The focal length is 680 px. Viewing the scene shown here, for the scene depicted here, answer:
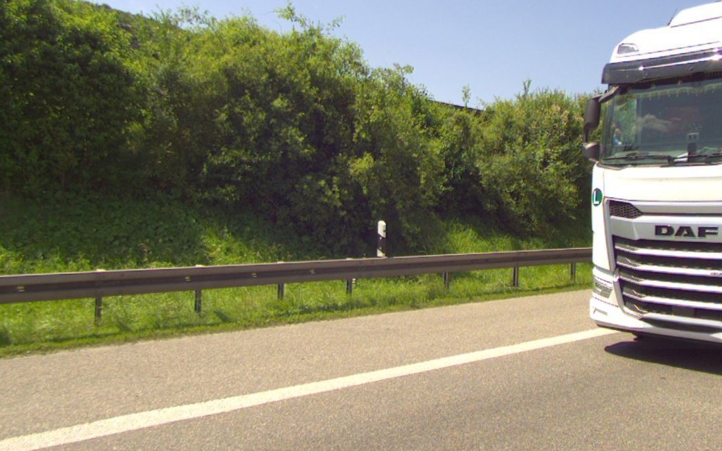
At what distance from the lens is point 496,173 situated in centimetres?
1920

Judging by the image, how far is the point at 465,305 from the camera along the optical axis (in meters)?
10.9

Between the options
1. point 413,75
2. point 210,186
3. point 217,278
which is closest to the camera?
point 217,278

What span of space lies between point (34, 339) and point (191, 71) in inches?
290

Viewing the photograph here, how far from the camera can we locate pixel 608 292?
295 inches

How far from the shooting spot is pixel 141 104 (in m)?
13.4

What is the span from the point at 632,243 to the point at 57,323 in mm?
6533

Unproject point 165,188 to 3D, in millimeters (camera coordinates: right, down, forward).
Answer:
(-3993, -721, 13871)

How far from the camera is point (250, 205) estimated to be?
14.5 meters

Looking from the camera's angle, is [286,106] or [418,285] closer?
[418,285]

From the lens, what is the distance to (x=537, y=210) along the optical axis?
760 inches

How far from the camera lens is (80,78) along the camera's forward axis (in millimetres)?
12056

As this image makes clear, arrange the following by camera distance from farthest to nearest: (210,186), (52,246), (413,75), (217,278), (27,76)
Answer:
1. (413,75)
2. (210,186)
3. (27,76)
4. (52,246)
5. (217,278)

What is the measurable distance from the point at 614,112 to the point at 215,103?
351 inches

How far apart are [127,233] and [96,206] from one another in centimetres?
94

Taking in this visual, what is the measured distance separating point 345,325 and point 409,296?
7.39ft

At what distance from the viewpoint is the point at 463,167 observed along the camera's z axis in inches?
731

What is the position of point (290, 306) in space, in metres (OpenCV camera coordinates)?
(-1.01, 1.13, 9.85)

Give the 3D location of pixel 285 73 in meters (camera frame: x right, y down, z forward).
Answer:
(-1.63, -3.16, 14.59)

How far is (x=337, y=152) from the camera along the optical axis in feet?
48.8

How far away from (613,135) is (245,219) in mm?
8047

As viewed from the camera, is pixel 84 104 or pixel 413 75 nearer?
pixel 84 104

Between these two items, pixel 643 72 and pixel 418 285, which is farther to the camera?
pixel 418 285
